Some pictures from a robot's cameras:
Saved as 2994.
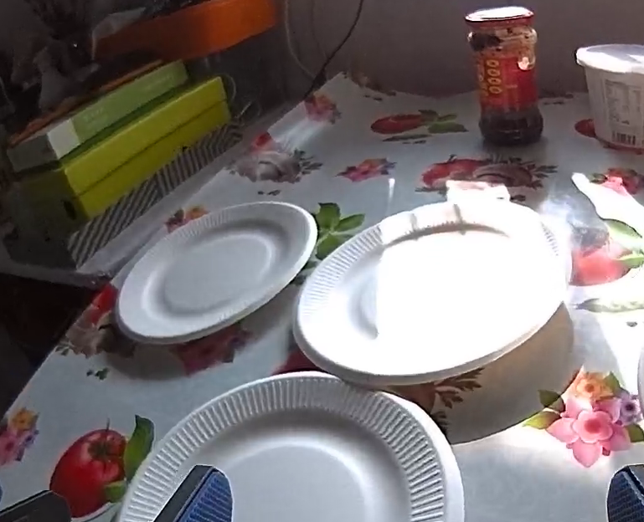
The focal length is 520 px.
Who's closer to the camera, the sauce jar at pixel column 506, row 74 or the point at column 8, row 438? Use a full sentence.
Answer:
Looking at the sauce jar at pixel column 506, row 74 and the point at column 8, row 438, what sits nearer the lens is the point at column 8, row 438.
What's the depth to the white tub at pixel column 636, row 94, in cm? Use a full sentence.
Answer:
The white tub at pixel column 636, row 94 lies at roughly 38.4 centimetres from the camera.
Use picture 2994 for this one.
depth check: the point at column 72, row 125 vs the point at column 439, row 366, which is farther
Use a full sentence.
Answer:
Looking at the point at column 72, row 125 and the point at column 439, row 366, the one further back is the point at column 72, row 125.
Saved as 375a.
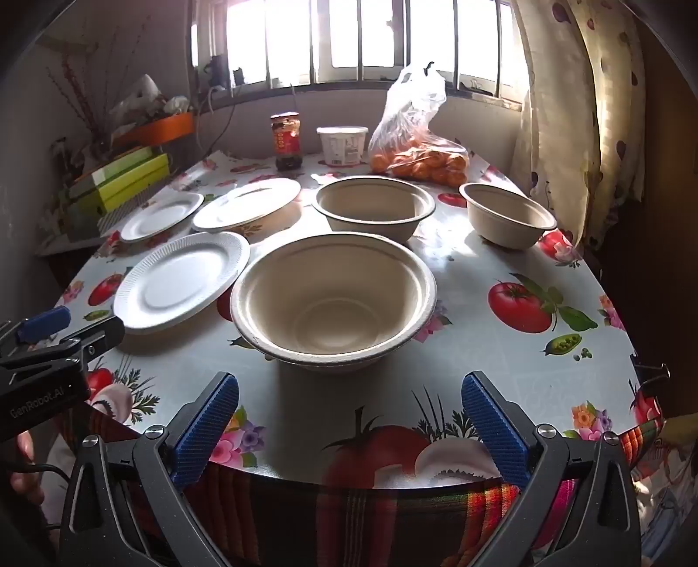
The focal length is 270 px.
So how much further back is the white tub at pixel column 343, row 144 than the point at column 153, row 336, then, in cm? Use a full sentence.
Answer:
The additional distance from the camera to the white tub at pixel column 343, row 144, beyond the point at column 153, row 336, is 32.9 centimetres.
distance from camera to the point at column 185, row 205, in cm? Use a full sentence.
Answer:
The camera is separated from the point at column 185, row 205 by 41.8 centimetres.
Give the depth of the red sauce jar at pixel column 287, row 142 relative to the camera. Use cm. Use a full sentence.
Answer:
The depth of the red sauce jar at pixel column 287, row 142 is 51.8 centimetres.
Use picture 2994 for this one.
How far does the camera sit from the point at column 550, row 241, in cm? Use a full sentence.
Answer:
Along the camera's viewing axis, the point at column 550, row 241 is 29.0 centimetres out.
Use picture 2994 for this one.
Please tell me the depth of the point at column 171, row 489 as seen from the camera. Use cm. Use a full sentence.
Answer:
The camera's distance to the point at column 171, row 489 comes out to 24.4 centimetres.
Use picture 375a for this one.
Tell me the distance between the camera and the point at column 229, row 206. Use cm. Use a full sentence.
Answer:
Seen from the camera, the point at column 229, row 206 lies at a depth of 39.2 centimetres.
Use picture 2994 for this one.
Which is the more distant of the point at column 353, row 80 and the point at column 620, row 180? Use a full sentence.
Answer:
From the camera's viewpoint, the farther of the point at column 353, row 80 and the point at column 620, row 180 is the point at column 353, row 80.
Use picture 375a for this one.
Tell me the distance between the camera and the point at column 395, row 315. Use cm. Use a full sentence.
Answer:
The point at column 395, row 315 lies at roughly 19.0 centimetres from the camera.
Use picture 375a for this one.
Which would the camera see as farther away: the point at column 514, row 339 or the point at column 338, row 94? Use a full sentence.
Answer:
Out of the point at column 514, row 339 and the point at column 338, row 94, the one further from the camera is the point at column 338, row 94.
